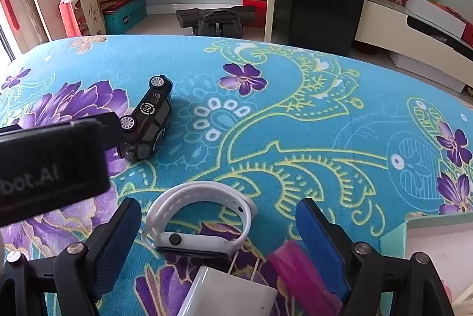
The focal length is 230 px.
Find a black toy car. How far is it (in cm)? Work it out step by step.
Location: (144, 127)
Edges: (133, 110), (165, 131)
Size in the image = sqrt((165 - 133)^2 + (131 - 110)^2) = 38 px
Actual size ≈ 2.8 cm
Depth = focal length * actual size / size in the image = 230 * 2.8 / 38 = 16.9 cm
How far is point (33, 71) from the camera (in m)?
0.275
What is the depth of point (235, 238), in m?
0.130
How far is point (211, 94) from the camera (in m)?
0.202
